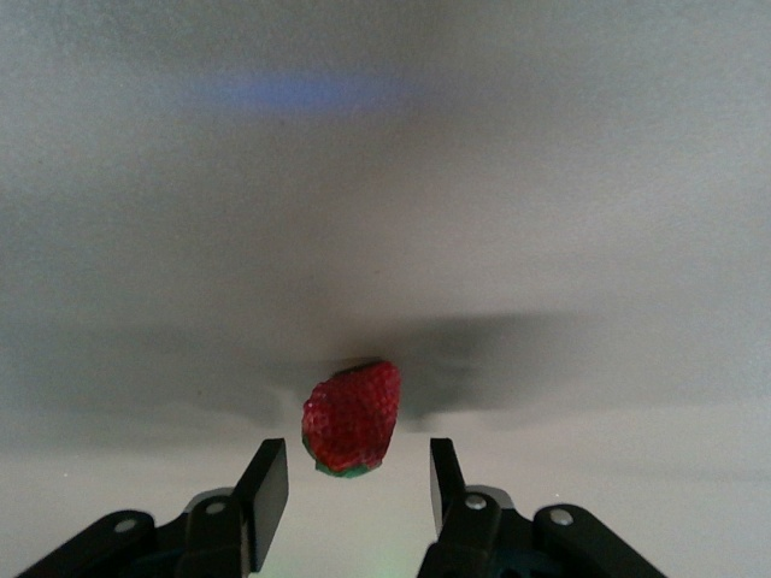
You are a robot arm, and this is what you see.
Input: Could you tell me the width of the red strawberry @ (x=349, y=412)?
Output: Roughly 28 mm.
Input: What's the depth to the red strawberry @ (x=349, y=412)?
Output: Roughly 142 mm.
